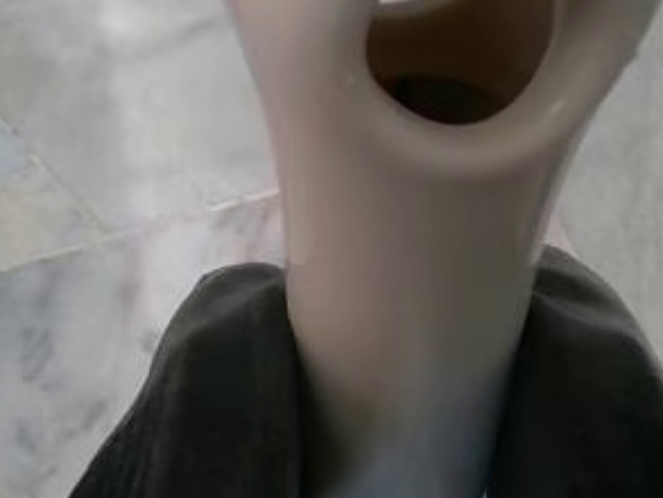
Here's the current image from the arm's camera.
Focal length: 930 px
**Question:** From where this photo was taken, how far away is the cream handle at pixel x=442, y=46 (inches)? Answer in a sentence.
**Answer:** The camera is separated from the cream handle at pixel x=442, y=46 by 2.5in.

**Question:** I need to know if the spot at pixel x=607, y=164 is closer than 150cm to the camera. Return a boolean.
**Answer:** True

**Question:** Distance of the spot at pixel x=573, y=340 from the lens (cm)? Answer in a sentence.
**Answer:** The spot at pixel x=573, y=340 appears at a camera distance of 7.9cm.

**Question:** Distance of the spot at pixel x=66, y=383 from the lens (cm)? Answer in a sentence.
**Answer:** The estimated depth of the spot at pixel x=66, y=383 from the camera is 67.1cm.

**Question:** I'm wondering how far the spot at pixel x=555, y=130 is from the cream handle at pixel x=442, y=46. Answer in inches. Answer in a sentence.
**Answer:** As the crow flies, the cream handle at pixel x=442, y=46 to the spot at pixel x=555, y=130 is 0.4in.

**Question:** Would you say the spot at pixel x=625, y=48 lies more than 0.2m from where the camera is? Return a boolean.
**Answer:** False

